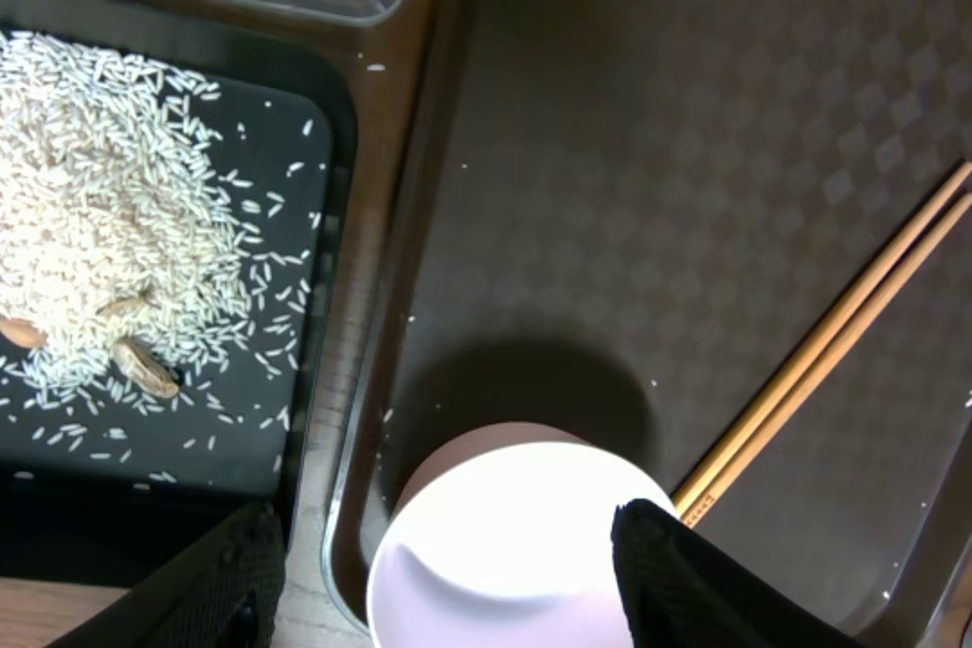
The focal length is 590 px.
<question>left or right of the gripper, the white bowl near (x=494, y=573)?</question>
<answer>Right.</answer>
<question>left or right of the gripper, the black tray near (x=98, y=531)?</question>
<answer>Left.</answer>
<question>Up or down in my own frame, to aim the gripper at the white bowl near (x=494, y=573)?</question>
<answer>Down.</answer>
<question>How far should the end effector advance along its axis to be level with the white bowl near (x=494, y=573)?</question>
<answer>Approximately 11.3 centimeters.</answer>
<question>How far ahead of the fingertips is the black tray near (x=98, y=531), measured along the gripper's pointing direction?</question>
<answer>Approximately 9.0 centimeters.</answer>
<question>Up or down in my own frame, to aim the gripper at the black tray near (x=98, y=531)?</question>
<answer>Down.</answer>
